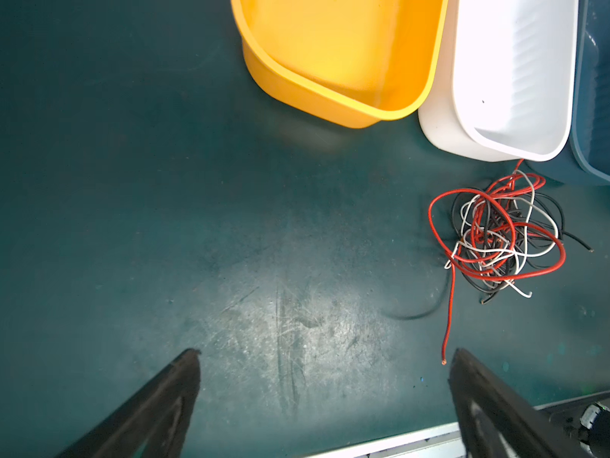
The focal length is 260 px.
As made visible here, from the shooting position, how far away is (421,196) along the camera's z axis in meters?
0.282

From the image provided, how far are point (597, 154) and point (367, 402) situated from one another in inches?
17.78

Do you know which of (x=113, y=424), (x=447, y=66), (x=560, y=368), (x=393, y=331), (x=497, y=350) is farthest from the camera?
(x=560, y=368)

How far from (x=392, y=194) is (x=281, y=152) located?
0.411ft

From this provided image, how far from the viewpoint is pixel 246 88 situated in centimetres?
23.0

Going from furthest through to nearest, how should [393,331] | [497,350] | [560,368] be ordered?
1. [560,368]
2. [497,350]
3. [393,331]

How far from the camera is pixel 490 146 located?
0.736 ft

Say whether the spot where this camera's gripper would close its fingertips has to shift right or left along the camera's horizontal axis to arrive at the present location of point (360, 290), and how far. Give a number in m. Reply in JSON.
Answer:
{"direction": "right", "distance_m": 0.052}

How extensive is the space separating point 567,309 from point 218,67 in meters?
0.535

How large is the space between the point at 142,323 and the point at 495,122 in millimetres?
428

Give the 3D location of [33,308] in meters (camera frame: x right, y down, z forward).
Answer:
(-0.191, 0.053, 0.198)

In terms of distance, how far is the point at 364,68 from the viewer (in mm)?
256

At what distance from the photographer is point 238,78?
0.228m

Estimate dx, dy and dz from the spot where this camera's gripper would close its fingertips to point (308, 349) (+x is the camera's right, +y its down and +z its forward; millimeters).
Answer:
(-2, 60, 155)

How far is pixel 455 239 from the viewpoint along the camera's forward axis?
295mm

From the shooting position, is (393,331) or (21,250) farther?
(393,331)

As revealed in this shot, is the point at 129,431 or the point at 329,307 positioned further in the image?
the point at 329,307

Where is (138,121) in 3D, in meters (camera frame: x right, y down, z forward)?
(-0.131, -0.079, 0.210)

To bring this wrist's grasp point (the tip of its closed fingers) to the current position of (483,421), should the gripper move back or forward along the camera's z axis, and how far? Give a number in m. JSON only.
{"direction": "back", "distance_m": 0.021}

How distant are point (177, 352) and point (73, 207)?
131 mm

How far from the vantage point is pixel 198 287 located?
225 mm

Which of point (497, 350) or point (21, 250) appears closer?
point (21, 250)

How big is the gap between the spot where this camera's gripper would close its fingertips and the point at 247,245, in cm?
15.4

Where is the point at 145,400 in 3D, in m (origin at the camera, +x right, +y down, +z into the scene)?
(-0.042, 0.043, 0.073)

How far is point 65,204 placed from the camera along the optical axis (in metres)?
0.200

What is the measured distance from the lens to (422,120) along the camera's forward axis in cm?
26.4

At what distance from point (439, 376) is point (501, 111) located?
31.6 cm
